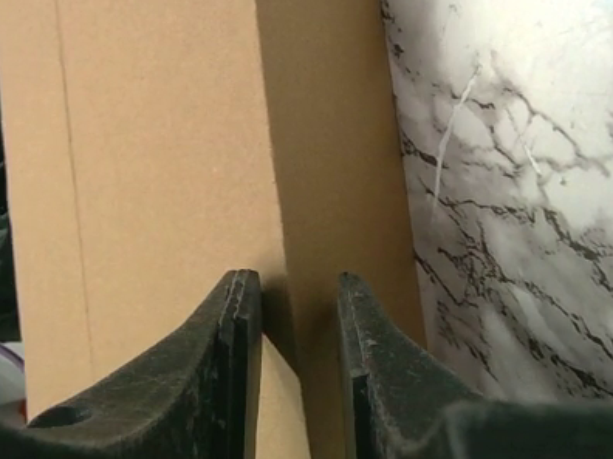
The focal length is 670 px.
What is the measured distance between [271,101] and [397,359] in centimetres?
7.4

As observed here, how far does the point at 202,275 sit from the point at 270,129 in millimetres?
42

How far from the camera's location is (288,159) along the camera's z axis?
0.148 m

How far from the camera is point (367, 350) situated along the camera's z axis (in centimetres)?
9.5

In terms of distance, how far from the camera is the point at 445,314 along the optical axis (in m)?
0.171

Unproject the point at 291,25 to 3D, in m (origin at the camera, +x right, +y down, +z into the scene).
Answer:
(-0.003, -0.047, 0.154)

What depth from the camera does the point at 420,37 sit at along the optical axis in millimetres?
168

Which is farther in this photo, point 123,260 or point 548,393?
point 123,260

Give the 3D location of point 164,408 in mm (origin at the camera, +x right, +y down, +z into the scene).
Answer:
(-15, 19, 73)

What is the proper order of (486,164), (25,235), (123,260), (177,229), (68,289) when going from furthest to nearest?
(25,235)
(68,289)
(123,260)
(177,229)
(486,164)

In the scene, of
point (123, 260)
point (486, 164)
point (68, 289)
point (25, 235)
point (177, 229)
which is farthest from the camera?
point (25, 235)

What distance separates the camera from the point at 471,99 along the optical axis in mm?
151

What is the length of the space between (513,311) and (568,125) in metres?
0.043

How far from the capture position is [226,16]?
15.2 centimetres

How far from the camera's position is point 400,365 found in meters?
0.090

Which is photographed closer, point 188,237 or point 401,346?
point 401,346

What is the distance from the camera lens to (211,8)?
6.16 inches

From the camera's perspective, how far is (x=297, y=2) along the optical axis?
6.17 inches

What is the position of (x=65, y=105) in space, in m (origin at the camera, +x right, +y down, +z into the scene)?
(-0.076, -0.039, 0.213)

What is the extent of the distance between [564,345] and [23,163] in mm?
192

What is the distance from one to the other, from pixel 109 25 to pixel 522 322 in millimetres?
137

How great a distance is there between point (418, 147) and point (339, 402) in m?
0.068

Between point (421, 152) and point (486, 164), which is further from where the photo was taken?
point (421, 152)
